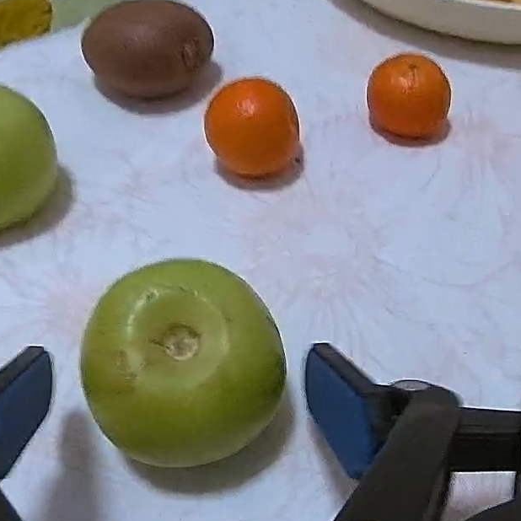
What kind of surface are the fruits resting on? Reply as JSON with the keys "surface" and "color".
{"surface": "tablecloth", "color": "white"}
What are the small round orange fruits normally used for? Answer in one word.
Eating
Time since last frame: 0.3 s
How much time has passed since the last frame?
0.3 seconds have passed since the last frame.
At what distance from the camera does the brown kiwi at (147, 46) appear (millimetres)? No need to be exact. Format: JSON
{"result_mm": 260}
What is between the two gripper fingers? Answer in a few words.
A round green fruit
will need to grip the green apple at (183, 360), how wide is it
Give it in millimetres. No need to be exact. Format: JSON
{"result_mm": 49}
